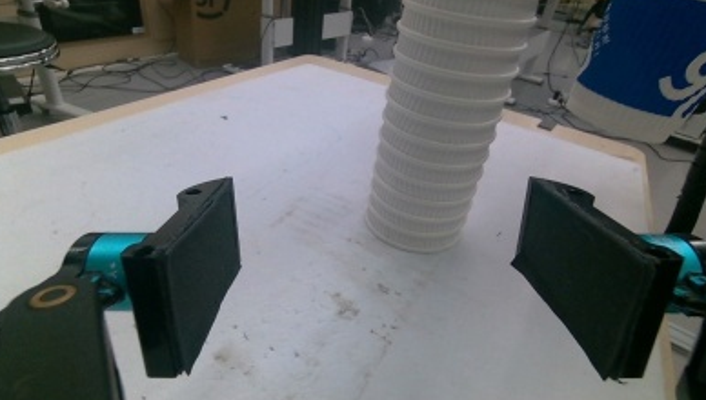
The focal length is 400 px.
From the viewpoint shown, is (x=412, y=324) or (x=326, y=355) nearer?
(x=326, y=355)

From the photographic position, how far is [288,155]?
39.4 centimetres

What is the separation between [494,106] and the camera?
0.238 meters

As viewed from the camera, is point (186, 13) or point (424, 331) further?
point (186, 13)

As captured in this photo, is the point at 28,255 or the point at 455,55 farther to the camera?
the point at 28,255

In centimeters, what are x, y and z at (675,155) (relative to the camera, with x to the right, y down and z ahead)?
(197.5, -27.4, 244.2)

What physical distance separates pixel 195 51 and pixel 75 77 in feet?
2.193

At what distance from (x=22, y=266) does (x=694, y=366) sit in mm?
313

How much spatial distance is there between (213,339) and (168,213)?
0.124m

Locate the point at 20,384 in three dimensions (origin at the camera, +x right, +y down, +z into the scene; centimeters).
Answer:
(-3.9, 2.2, 4.5)

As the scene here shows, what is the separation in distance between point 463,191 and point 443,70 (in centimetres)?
8.9

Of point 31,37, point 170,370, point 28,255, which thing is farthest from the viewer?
point 31,37

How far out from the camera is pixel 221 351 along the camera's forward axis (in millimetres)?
208

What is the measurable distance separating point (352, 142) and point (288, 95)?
152 mm

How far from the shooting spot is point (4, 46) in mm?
901

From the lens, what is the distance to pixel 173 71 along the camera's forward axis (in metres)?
2.358

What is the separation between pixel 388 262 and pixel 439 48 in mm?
145

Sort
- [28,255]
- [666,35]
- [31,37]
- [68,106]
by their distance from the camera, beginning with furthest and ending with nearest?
[68,106] → [31,37] → [28,255] → [666,35]

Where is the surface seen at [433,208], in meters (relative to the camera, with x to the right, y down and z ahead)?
(0.056, 0.006, 0.276)

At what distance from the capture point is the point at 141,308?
2.74 inches

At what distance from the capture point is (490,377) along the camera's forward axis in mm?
216

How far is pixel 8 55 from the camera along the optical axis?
0.900 metres

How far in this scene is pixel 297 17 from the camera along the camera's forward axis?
137.8cm
